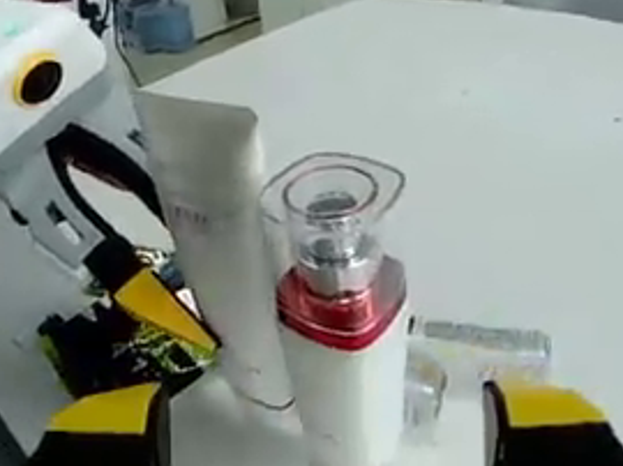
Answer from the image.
How far back from the lens is the spot at 125,321?
A: 32 centimetres B: 20 centimetres C: 88 centimetres D: 53 centimetres

A

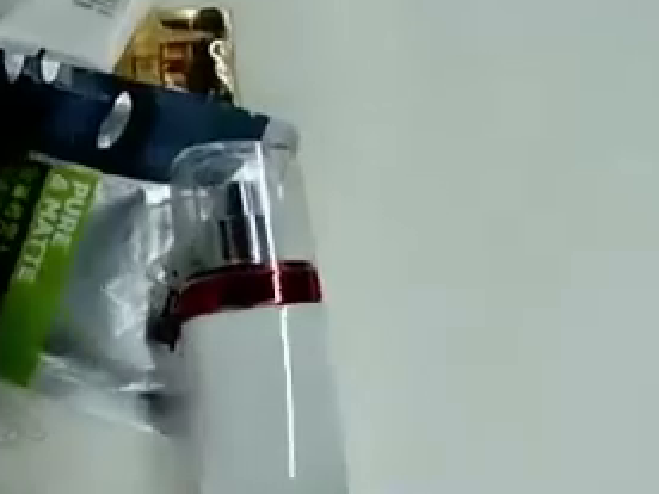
How far back from the lens is the frosted bottle at 254,433?
A: 62 centimetres B: 36 centimetres C: 21 centimetres D: 12 centimetres

D

